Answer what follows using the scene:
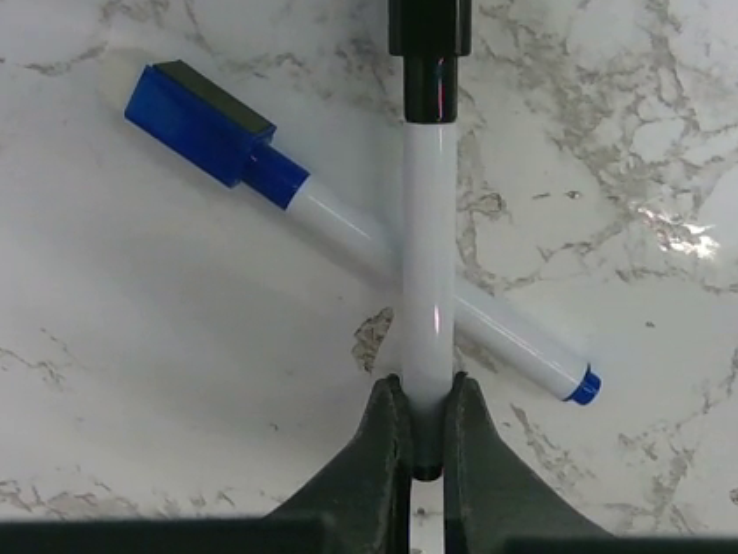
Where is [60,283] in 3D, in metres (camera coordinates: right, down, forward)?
(-0.069, 0.002, 0.162)

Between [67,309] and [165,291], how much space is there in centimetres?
2.6

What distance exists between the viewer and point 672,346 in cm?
13.5

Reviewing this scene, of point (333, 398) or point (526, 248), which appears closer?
point (526, 248)

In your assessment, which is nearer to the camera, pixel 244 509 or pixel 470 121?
pixel 470 121

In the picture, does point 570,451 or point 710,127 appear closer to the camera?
point 710,127

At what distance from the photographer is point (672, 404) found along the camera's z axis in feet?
0.46

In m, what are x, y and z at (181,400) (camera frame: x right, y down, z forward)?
(-0.044, 0.029, 0.167)

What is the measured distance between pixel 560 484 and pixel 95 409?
0.11 meters

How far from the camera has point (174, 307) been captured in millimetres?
158

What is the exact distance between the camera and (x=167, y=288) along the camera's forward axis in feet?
0.51

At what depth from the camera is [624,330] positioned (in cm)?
13.6

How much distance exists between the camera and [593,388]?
0.14 meters

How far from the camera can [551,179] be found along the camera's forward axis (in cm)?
12.9

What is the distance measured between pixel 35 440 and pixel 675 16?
175mm

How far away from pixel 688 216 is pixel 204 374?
0.11 m

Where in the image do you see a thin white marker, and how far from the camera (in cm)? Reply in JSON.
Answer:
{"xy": [428, 246], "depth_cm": 12.3}

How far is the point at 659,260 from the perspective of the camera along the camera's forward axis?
12.9cm
